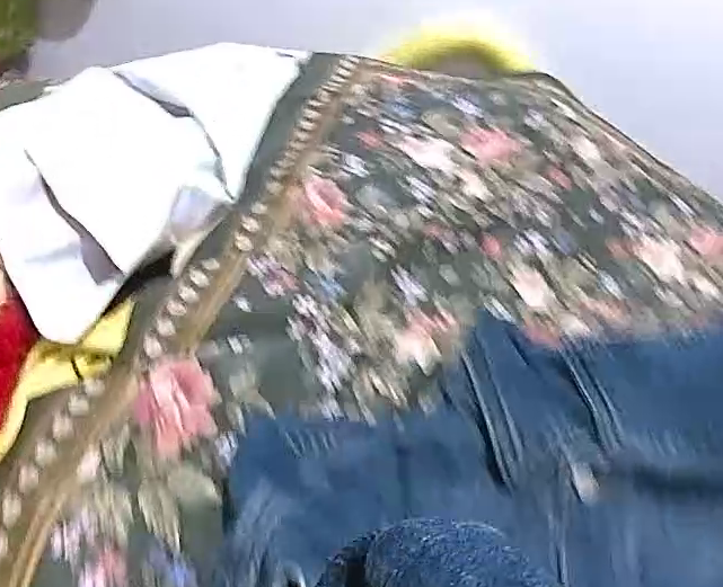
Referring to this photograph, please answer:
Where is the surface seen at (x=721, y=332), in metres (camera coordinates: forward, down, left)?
(0.393, 0.017, -0.223)

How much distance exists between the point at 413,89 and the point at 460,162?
0.435 feet

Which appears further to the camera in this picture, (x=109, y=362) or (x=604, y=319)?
(x=604, y=319)

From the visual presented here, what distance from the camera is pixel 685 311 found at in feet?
1.989

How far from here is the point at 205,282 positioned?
18.25 inches

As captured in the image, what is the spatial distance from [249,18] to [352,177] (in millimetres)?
1034

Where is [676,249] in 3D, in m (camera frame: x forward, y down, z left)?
(0.673, -0.057, -0.323)

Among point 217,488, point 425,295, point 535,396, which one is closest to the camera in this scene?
point 217,488

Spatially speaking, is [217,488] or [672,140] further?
[672,140]

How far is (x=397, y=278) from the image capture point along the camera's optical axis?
52.7cm

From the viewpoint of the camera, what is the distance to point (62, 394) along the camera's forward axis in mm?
343

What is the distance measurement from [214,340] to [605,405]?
0.238 m

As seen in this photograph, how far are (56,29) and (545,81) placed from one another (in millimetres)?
1264

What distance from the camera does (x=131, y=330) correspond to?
0.428 meters

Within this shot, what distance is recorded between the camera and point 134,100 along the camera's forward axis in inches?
24.64

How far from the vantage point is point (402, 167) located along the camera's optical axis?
2.028 ft

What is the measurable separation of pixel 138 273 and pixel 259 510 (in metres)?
0.249

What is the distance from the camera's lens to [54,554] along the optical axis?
0.844 ft

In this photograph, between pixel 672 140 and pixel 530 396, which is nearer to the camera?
pixel 530 396

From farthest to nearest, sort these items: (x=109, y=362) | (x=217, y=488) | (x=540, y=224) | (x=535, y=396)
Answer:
(x=540, y=224) → (x=109, y=362) → (x=535, y=396) → (x=217, y=488)

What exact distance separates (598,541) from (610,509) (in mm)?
20

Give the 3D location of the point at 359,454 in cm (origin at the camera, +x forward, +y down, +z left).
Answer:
(35.4, 8.3, 0.2)

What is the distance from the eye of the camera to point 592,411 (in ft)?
1.252
